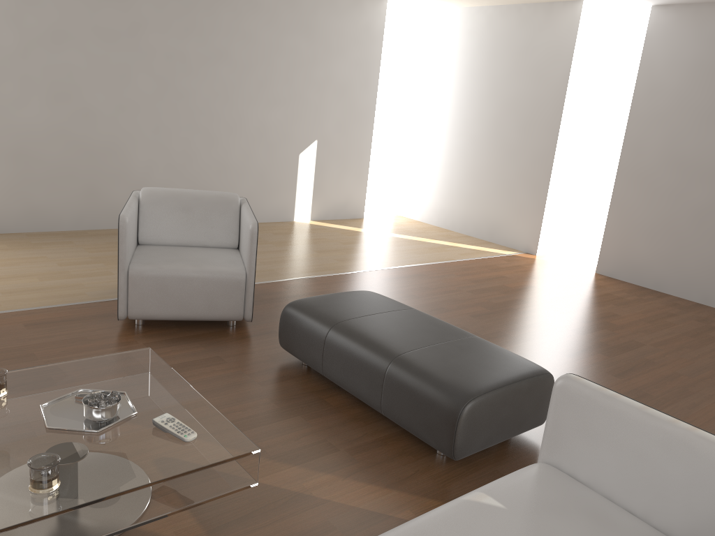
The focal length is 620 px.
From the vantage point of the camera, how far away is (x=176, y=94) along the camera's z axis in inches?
232

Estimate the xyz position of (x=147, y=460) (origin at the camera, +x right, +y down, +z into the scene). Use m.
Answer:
(-0.61, 0.57, 1.81)

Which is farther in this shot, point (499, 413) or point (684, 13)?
point (684, 13)

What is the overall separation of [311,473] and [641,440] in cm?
121

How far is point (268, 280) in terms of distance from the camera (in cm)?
476

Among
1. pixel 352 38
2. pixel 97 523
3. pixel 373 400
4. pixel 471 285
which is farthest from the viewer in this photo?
pixel 352 38

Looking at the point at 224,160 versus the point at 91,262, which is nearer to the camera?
the point at 91,262

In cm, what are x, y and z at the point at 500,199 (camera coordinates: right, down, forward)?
(162, -77, 703)

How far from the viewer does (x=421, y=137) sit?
789cm

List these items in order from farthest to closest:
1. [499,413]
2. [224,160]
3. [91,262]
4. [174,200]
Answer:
[224,160] > [91,262] > [174,200] > [499,413]

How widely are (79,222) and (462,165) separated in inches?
168

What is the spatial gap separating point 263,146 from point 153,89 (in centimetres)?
131

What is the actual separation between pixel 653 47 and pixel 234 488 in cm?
548

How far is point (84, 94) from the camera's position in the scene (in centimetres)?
538

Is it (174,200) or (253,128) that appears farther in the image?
(253,128)

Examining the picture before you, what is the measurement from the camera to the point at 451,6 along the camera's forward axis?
7.25m

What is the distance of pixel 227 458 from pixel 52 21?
15.2 feet

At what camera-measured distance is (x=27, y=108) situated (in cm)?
513

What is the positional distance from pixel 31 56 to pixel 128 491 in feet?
15.0

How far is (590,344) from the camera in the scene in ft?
13.5

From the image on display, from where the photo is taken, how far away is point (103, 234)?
18.3 ft

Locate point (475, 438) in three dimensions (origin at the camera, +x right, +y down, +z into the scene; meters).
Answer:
(0.47, 0.68, 2.47)

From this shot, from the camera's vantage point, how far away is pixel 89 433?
192 centimetres
